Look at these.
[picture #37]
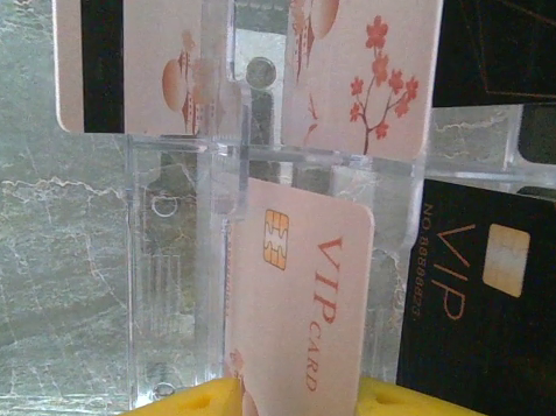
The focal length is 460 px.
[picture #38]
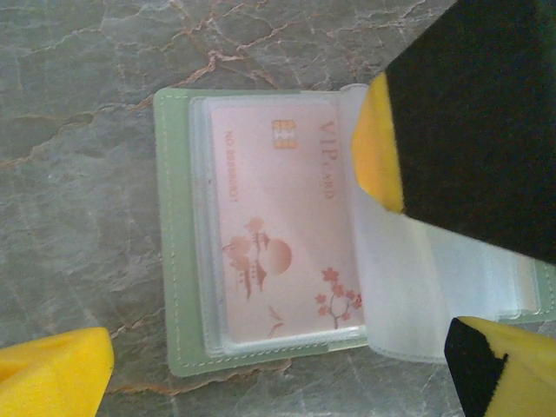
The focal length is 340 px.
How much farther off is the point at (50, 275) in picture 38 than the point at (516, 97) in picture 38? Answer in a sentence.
Depth difference is 0.062 m.
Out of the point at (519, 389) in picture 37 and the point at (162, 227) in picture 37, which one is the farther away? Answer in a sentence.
It would be the point at (162, 227) in picture 37.
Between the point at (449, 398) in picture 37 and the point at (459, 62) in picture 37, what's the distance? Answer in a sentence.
I get 0.064 m.
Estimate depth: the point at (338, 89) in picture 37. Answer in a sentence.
It's 0.084 m away.
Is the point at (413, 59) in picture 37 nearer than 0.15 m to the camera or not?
Yes.
